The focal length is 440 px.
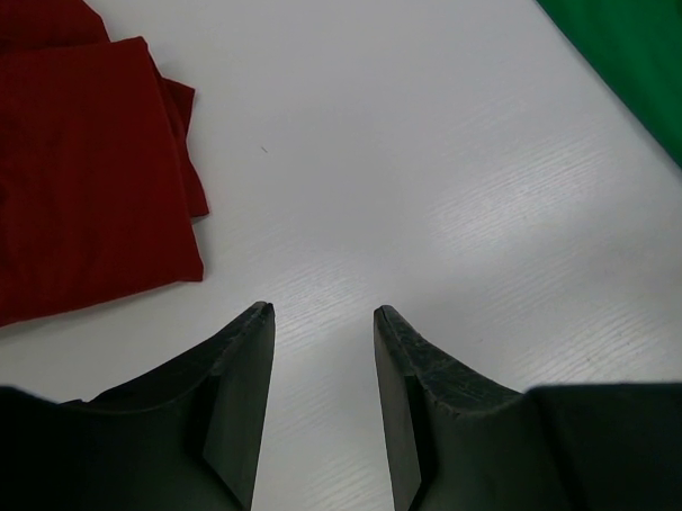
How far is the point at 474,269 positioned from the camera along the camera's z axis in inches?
13.48

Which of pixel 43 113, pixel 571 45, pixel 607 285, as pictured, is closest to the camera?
pixel 43 113

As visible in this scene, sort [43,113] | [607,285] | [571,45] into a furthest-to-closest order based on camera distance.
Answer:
[571,45]
[607,285]
[43,113]

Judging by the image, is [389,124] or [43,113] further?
[389,124]

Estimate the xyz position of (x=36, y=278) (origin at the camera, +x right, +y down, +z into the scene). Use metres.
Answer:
(-0.209, 0.016, 0.299)

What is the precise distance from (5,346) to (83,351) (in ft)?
0.215

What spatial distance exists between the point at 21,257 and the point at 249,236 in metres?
0.156

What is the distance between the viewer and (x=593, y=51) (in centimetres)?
35.9

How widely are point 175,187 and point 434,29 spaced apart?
251mm

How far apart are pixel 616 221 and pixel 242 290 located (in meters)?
0.299

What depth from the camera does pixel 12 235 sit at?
29.9cm

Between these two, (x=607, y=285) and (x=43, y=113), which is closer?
(x=43, y=113)

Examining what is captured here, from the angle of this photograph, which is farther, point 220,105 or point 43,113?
point 220,105

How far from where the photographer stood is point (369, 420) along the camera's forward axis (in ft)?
1.080

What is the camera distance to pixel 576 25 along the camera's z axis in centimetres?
36.3

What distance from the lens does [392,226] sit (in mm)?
350

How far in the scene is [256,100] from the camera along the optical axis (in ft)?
1.212

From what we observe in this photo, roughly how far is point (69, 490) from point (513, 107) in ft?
1.272

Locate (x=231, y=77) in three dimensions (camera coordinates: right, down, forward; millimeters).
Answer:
(-93, -151, 373)

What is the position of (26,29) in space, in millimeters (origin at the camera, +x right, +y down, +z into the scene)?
(-224, -161, 313)

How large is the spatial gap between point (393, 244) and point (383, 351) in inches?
9.50

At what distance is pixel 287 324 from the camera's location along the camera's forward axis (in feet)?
1.123

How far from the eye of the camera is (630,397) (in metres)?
0.034
